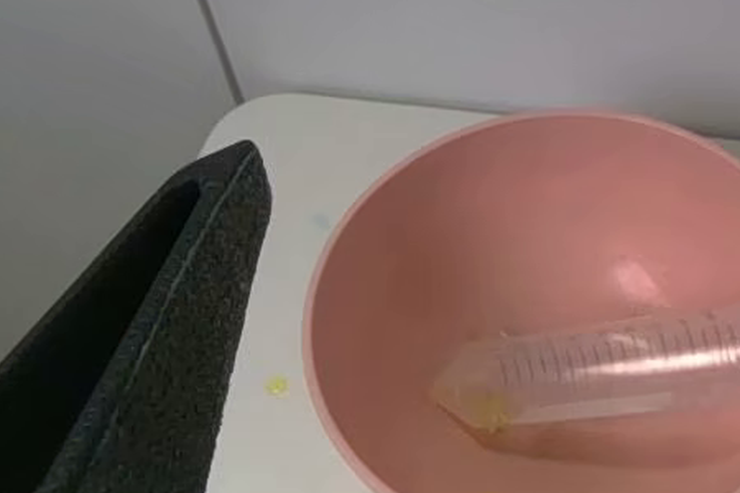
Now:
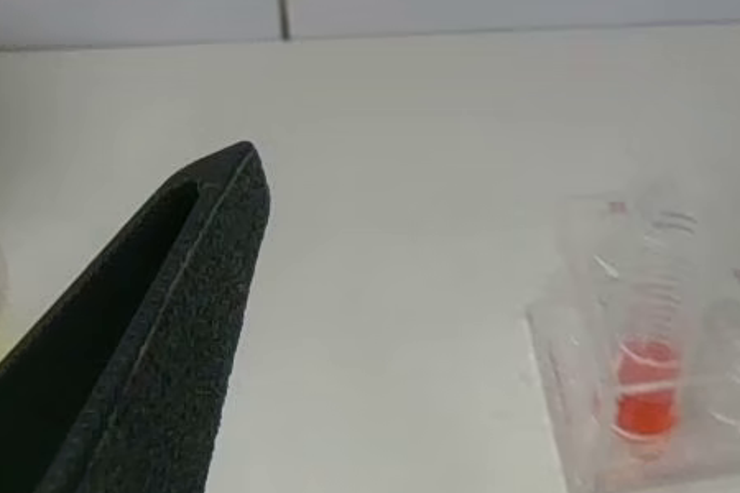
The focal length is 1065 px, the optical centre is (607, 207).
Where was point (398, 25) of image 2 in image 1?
out of view
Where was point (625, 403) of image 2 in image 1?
out of view
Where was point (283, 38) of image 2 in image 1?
out of view
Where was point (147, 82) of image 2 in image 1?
out of view
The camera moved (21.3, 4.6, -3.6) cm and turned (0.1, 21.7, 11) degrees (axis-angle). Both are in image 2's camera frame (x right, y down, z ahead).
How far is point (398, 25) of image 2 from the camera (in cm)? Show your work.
Match in image 1: out of view, so can't triangulate
Estimated depth ~ 52.7 cm
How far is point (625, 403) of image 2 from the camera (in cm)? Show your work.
Match in image 1: out of view, so can't triangulate
Estimated depth ~ 36.3 cm
